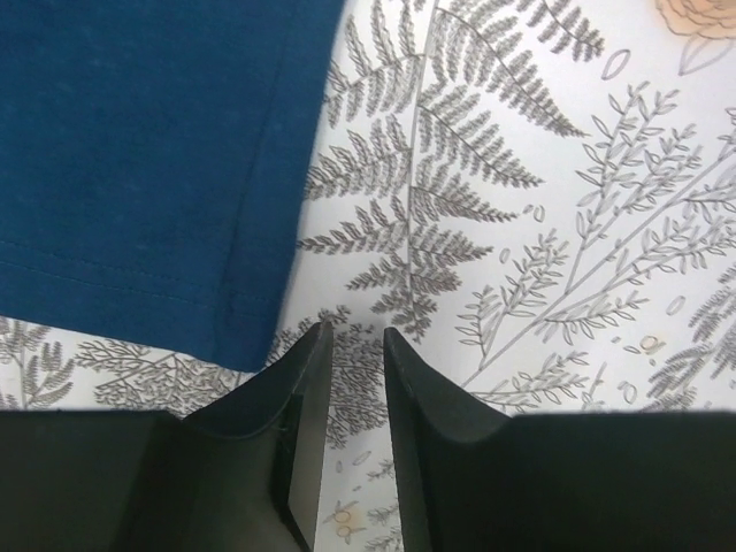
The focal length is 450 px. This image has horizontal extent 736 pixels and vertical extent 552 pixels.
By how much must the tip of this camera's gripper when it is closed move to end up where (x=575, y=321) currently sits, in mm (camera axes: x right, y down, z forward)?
(79, -3, 11)

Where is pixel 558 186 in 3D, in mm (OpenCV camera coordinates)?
(62, -29, 140)

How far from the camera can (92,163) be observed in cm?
12.2

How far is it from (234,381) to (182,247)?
0.05 meters

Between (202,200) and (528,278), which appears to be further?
(528,278)

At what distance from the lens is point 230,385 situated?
0.16 meters

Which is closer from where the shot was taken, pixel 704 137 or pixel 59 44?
pixel 59 44

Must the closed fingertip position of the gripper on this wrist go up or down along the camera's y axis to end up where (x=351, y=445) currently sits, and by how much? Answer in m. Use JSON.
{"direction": "down", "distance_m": 0.045}

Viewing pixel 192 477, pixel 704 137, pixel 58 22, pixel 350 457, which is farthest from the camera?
pixel 350 457

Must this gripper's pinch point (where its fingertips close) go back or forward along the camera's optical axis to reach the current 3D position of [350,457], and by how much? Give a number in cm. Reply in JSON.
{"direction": "forward", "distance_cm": 2.6}

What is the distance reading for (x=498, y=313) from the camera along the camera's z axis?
156mm

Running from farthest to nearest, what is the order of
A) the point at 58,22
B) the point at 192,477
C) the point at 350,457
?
the point at 350,457
the point at 58,22
the point at 192,477

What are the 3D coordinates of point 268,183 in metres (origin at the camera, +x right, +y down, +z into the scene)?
(-0.026, -0.028, 0.128)

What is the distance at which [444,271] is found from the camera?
14.7 centimetres

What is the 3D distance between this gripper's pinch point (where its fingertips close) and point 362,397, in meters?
0.03

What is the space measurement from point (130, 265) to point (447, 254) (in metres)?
0.10

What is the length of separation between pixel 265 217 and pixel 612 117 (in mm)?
107

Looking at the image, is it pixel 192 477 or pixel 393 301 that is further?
pixel 393 301

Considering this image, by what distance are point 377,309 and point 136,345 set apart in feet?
0.26

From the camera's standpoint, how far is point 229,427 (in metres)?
0.07

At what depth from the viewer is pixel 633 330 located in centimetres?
16.5

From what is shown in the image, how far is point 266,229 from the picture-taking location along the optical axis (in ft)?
0.44

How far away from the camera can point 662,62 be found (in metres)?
0.13

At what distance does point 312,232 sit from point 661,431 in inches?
4.49

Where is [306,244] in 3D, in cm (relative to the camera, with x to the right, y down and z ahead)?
(-1.6, -1.1, 13.9)

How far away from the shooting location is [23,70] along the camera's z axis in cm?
11.1

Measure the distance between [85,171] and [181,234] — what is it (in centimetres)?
2.9
